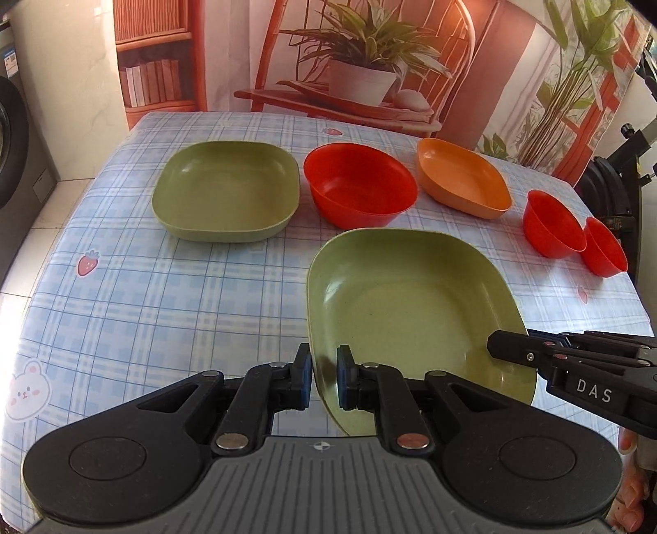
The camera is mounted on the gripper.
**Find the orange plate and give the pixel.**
[462, 179]

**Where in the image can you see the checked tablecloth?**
[164, 304]

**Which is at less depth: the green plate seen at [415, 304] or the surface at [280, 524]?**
The surface at [280, 524].

